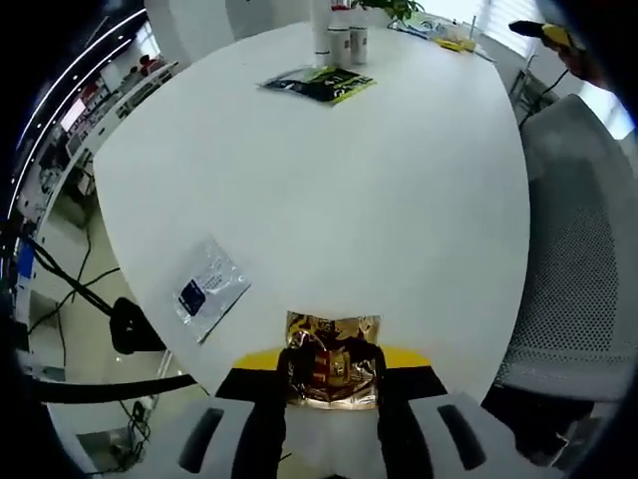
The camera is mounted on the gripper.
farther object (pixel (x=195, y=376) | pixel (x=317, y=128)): pixel (x=317, y=128)
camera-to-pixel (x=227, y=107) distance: 23.3 centimetres
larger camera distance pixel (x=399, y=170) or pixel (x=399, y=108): pixel (x=399, y=108)
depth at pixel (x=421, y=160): 17.3 centimetres
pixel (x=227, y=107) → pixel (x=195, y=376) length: 33.6 centimetres
